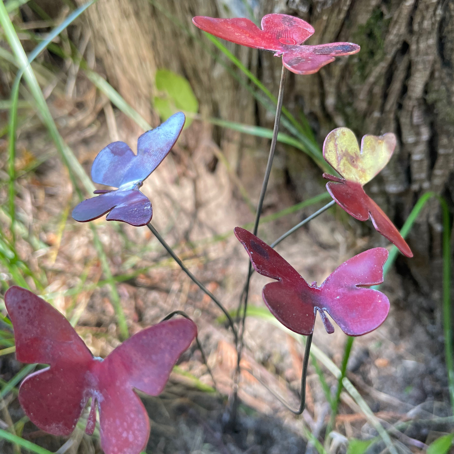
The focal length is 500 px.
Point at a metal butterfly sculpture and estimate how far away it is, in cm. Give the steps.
Position in the image: (278, 40)
Edge pixels: (192, 19), (358, 51)
Size in the image = sqrt((358 - 192)^2 + (51 - 19)^2) = 169 px
Physical size: about 7.4 cm
Depth = focal length * physical size / size in the image = 500 * 7.4 / 169 = 21.9 cm
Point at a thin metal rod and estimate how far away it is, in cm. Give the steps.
Position in the image: (256, 228)
Edge pixels: (231, 424), (283, 67)
Size in the image = sqrt((283 - 231)^2 + (424 - 67)^2) = 361 px
Physical size: about 17.7 cm
Depth = focal length * physical size / size in the image = 500 * 17.7 / 361 = 24.5 cm
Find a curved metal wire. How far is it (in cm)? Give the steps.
Position in the image: (194, 279)
Edge pixels: (148, 223), (237, 344)
Size in the image = sqrt((237 - 148)^2 + (344 - 223)^2) = 150 px
Physical size: about 7.5 cm
Depth = focal length * physical size / size in the image = 500 * 7.5 / 150 = 25.0 cm
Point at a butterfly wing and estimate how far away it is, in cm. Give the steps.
Position in the image: (55, 350)
Edge pixels: (27, 290), (67, 433)
Size in the image = sqrt((67 - 27)^2 + (433 - 290)^2) = 148 px
Physical size: about 6.3 cm
Depth = focal length * physical size / size in the image = 500 * 6.3 / 148 = 21.3 cm
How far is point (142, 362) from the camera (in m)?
0.209
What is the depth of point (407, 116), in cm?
34.7
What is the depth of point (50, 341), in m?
0.217
